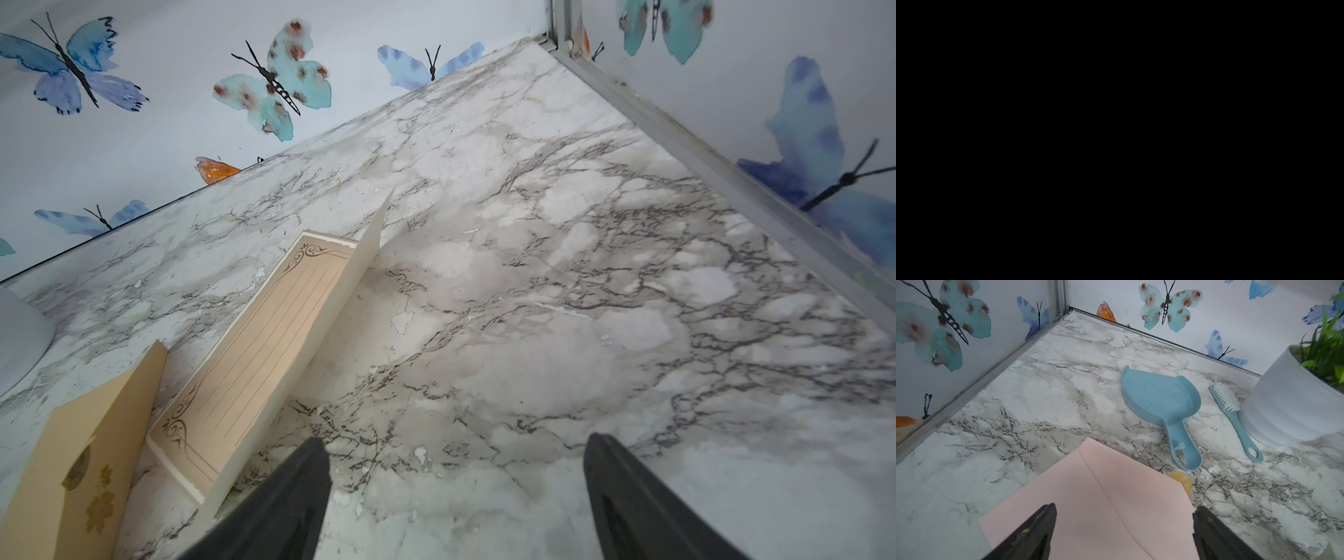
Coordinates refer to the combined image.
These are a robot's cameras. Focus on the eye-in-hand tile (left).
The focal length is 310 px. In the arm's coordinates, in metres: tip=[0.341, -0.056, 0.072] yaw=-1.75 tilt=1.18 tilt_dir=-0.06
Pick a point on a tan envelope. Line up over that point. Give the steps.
Tan envelope: at (97, 436)
Where the gripper would land: (490, 492)
Gap right in the picture ≈ -0.229 m
Gap up in the picture ≈ 0.028 m
Picture right, in the arm's axes = (cos(yaw), sin(yaw)) = (cos(-1.75), sin(-1.75)) = (-0.178, -0.984)
Picture up, in the arm's axes = (-sin(yaw), cos(yaw)) = (0.984, -0.178)
Move = gap right × picture right + gap up × picture up = -0.229 × (-0.178, -0.984) + 0.028 × (0.984, -0.178) = (0.068, 0.220) m
New position = tip + move = (0.341, -0.056) + (0.068, 0.220) = (0.409, 0.164) m
Length of the move = √(0.068² + 0.220²) = 0.230 m
Lined up before the move (within 0.02 m)? 0.230 ≥ 0.02, so no
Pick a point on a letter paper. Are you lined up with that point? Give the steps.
Letter paper: at (251, 370)
Where the gripper would land: (490, 492)
Gap right in the picture ≈ -0.170 m
Gap up in the picture ≈ 0.076 m
Picture right, in the arm's axes = (cos(yaw), sin(yaw)) = (cos(-1.75), sin(-1.75)) = (-0.178, -0.984)
Picture up, in the arm's axes = (-sin(yaw), cos(yaw)) = (0.984, -0.178)
Move = gap right × picture right + gap up × picture up = -0.170 × (-0.178, -0.984) + 0.076 × (0.984, -0.178) = (0.105, 0.154) m
New position = tip + move = (0.341, -0.056) + (0.105, 0.154) = (0.446, 0.098) m
Length of the move = √(0.105² + 0.154²) = 0.186 m
Lined up (within 0.02 m)? 0.186 ≥ 0.02, so no
